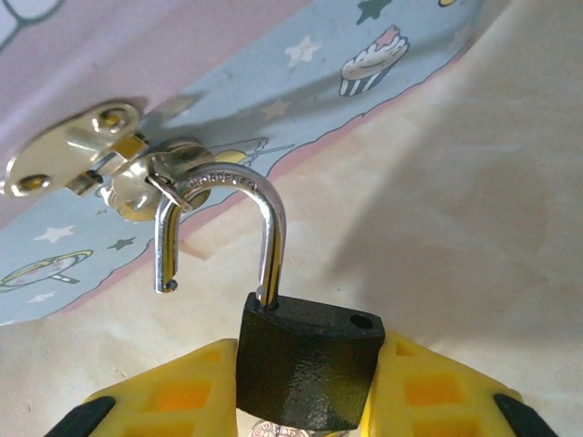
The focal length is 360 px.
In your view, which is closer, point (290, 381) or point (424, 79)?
point (290, 381)

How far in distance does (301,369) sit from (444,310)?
0.142 ft

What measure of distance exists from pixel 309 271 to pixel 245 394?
0.038 metres

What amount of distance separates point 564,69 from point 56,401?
0.189 m

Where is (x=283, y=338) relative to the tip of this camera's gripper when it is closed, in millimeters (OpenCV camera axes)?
(-2, -10, -15)

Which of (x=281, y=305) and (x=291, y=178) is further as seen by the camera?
(x=291, y=178)

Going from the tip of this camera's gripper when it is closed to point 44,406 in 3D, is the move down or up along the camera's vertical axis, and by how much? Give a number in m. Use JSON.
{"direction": "down", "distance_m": 0.030}

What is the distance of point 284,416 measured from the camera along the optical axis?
0.081 metres

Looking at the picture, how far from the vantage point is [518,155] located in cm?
9.4

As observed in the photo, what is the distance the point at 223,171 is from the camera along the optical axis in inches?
2.92

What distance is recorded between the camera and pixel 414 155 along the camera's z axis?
10.1cm

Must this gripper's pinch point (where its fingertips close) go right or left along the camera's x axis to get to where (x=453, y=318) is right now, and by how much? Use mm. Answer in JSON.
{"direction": "right", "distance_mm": 42}

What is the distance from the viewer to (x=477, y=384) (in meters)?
0.068

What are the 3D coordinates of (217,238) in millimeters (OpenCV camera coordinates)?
(-24, 5, 114)

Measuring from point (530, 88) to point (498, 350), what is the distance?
69 millimetres

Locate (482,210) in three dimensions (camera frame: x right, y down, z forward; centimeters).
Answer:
(5.1, -0.3, 9.5)

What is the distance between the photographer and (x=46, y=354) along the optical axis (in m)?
0.128

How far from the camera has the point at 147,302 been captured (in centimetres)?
11.9

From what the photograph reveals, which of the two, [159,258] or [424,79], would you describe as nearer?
[159,258]

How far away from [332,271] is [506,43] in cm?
7.9

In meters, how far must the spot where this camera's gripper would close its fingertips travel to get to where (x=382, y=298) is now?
0.029

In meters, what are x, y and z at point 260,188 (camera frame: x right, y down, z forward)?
(-0.007, -0.007, 0.078)

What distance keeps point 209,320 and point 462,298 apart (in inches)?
2.92

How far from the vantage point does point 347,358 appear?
0.258ft

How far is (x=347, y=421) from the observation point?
80 millimetres
